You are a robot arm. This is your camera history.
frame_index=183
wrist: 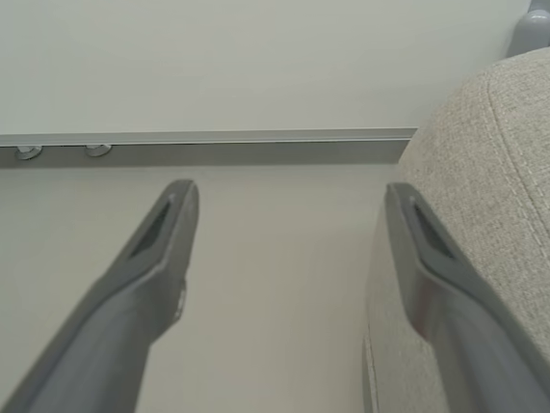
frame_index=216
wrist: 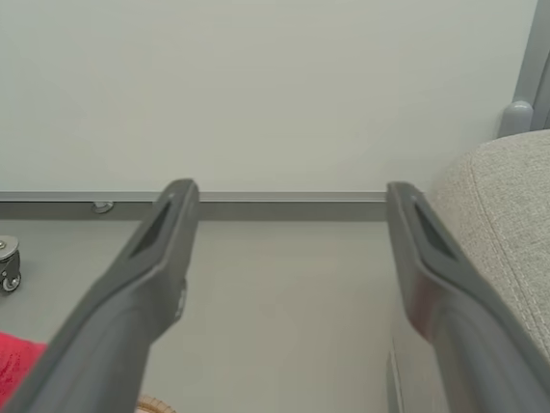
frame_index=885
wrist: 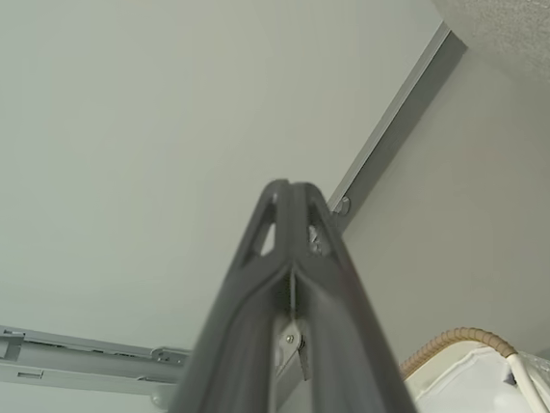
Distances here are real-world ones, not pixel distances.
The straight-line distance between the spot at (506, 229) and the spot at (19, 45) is 642 mm.
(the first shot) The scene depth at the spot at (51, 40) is 515 mm.
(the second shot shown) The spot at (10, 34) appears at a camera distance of 609 mm.
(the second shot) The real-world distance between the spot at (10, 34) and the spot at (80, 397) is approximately 686 mm.
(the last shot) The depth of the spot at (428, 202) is 712 mm.
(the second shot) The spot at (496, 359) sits 69 mm from the camera.
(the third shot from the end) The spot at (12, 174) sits 684 mm from the camera.
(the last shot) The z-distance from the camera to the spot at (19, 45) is 568 mm.
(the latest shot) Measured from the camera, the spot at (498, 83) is 638 mm away.
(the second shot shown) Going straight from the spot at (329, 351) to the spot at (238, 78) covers 377 mm.
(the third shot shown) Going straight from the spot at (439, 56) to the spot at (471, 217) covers 250 mm.
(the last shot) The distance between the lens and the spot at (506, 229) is 580 mm.
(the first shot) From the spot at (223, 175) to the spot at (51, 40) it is 273 mm.
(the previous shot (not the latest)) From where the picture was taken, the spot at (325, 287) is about 701 mm away.
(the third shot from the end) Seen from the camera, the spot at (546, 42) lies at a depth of 485 mm.
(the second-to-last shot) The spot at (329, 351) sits 624 mm from the camera.
